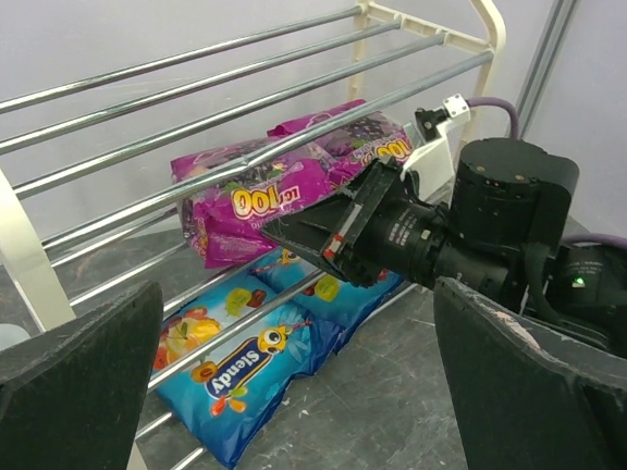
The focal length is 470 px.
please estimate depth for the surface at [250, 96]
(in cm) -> 70.6 centimeters
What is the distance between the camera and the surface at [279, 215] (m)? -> 0.414 meters
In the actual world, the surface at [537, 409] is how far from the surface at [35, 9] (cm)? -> 65.1 centimeters
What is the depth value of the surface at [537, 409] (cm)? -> 8.5 centimeters
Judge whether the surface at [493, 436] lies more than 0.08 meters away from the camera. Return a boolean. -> True
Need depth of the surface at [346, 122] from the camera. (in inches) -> 13.9 inches
